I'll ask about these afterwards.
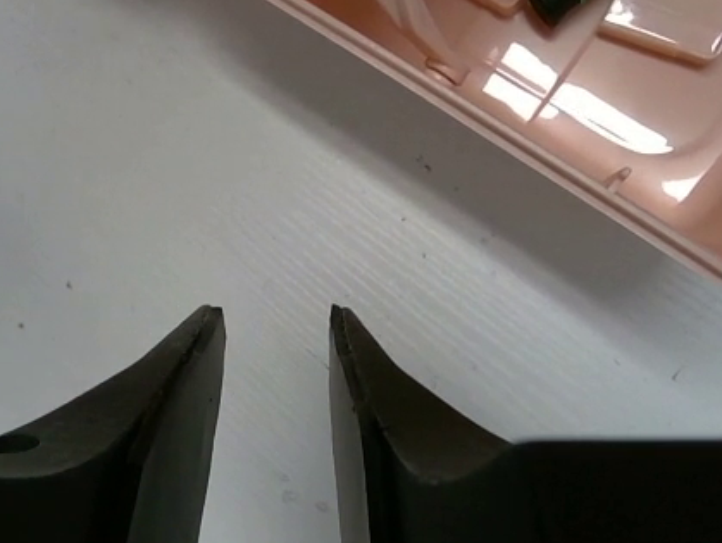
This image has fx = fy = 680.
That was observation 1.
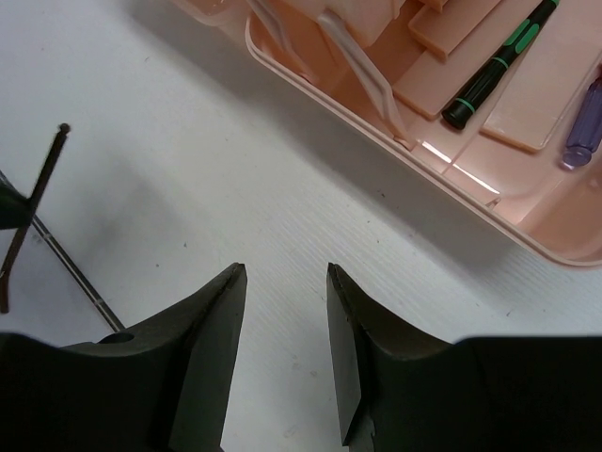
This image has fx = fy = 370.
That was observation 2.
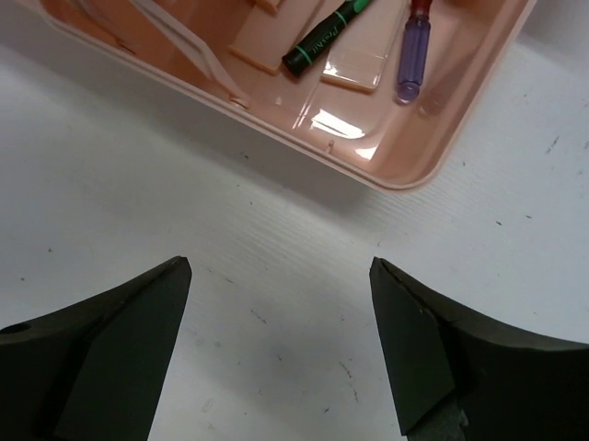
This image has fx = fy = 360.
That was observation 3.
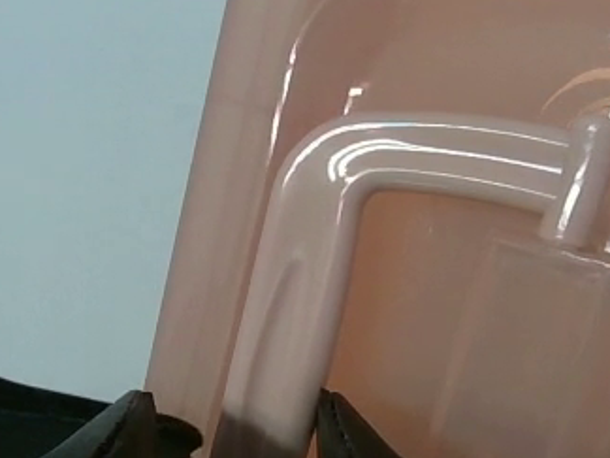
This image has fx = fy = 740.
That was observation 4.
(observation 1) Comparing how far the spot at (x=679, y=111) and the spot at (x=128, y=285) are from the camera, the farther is the spot at (x=128, y=285).
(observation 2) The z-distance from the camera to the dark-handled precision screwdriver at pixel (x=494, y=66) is 9.9 in.
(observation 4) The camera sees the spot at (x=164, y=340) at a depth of 19.0 in.
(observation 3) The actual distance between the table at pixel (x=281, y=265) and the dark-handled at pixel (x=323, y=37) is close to 6.6 in.
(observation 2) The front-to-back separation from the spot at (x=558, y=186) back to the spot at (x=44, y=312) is 5.0 in.
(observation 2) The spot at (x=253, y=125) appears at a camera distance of 12.5 in.
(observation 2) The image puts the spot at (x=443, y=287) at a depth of 10.4 in.
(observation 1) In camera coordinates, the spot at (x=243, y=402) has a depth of 11.6 in.
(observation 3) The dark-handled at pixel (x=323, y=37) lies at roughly 9.8 in from the camera.
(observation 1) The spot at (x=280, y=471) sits 11.5 in from the camera.
